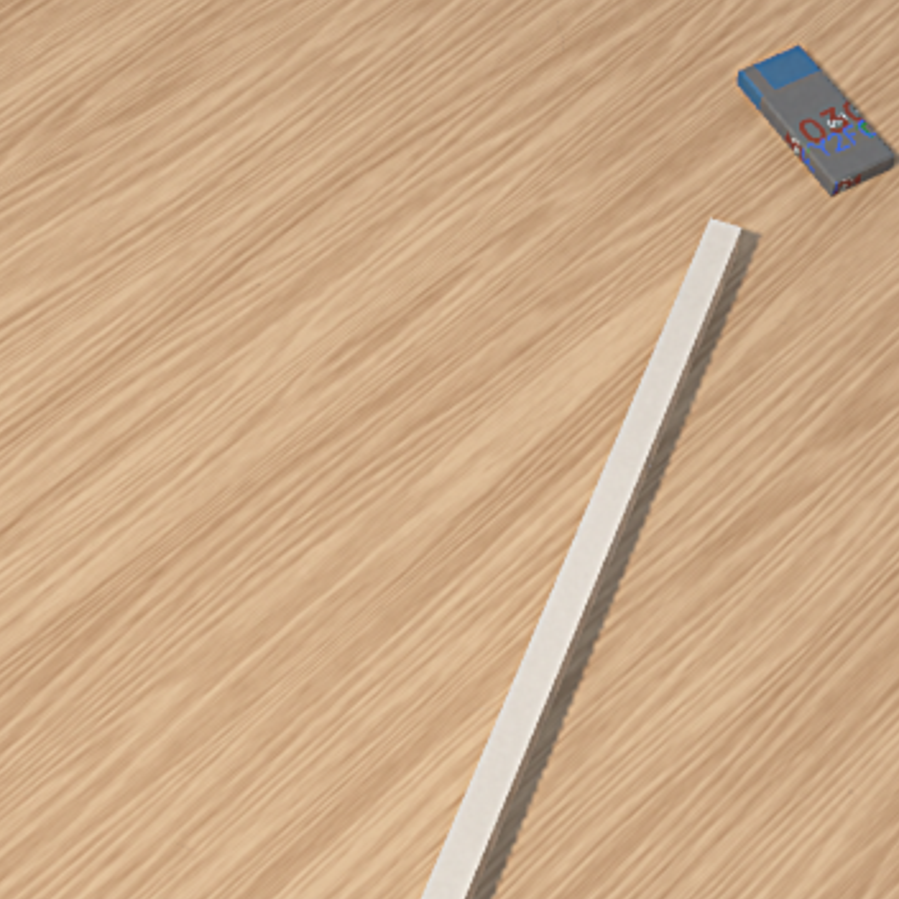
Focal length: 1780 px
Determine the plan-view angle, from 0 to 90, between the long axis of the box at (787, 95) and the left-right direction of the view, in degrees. 61°
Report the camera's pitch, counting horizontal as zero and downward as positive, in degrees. 58°
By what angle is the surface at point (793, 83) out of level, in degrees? 0°
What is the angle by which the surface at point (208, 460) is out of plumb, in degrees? 90°
